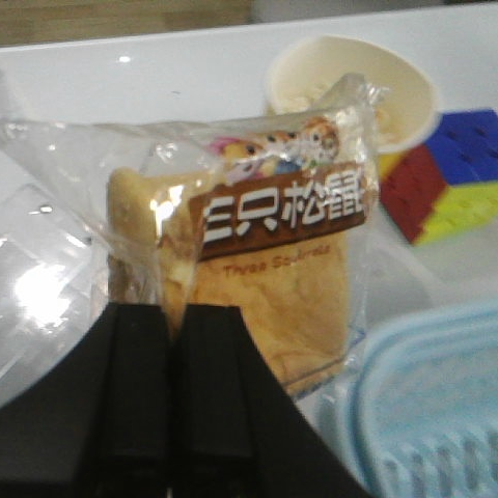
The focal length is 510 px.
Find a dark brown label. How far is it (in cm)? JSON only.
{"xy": [278, 210], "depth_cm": 12.8}
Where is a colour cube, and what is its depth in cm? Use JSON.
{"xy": [444, 189], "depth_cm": 43.5}
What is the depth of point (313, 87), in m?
0.393
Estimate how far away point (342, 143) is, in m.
0.137
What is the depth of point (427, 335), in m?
0.247
